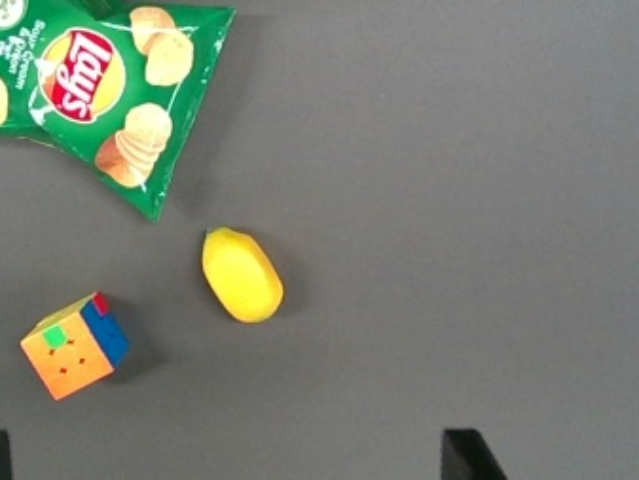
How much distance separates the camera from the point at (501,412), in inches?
It's 25.3 inches away.
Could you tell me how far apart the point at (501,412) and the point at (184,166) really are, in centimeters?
About 32.7 centimeters.
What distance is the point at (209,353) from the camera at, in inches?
Maybe 24.1 inches.
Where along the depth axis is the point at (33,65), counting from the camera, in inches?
It's roughly 19.7 inches from the lens.
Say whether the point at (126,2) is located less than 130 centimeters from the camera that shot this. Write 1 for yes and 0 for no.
1
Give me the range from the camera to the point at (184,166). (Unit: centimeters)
Close to 57.6 centimeters.
